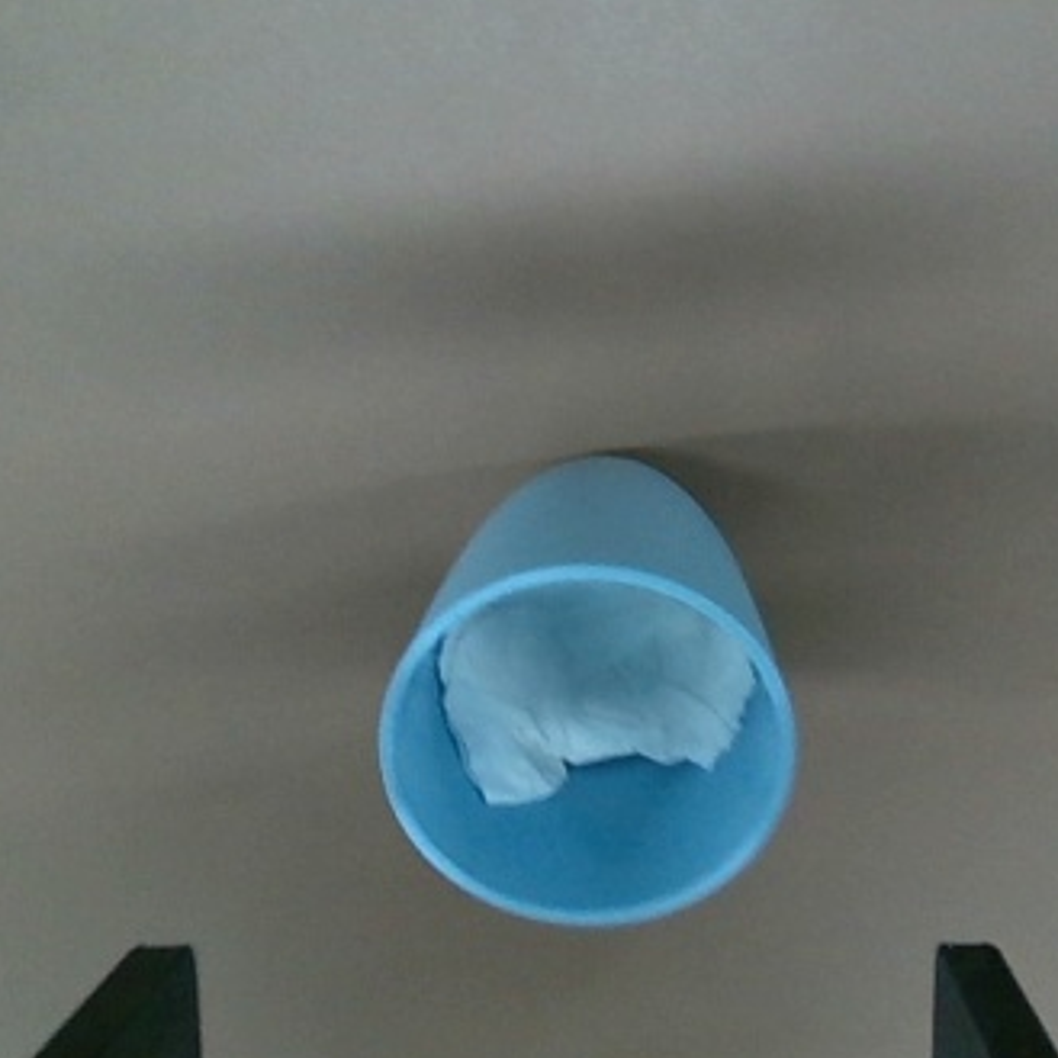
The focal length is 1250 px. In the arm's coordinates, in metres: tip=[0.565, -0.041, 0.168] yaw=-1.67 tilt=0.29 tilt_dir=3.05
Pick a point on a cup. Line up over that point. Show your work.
Cup: pixel (635, 840)
Spot straight below the gripper: (605, 489)
Offset right in the picture: about 0.006 m
Offset up in the picture: about -0.054 m
Picture right, in the arm's axes = (cos(yaw), sin(yaw)) = (cos(-1.67), sin(-1.67)) = (-0.099, -0.995)
Picture up, in the arm's axes = (-sin(yaw), cos(yaw)) = (0.995, -0.099)
Move = offset right * picture right + offset up * picture up = 0.006 * (-0.099, -0.995) + (-0.054) * (0.995, -0.099) = (-0.054, -0.001) m
New position = tip + move = (0.565, -0.041) + (-0.054, -0.001) = (0.511, -0.042) m
Distance to move = sqrt((-0.054)^2 + (-0.001)^2) = 0.054 m
Already lined up (within 0.02 m)? 0.054 >= 0.02, so no
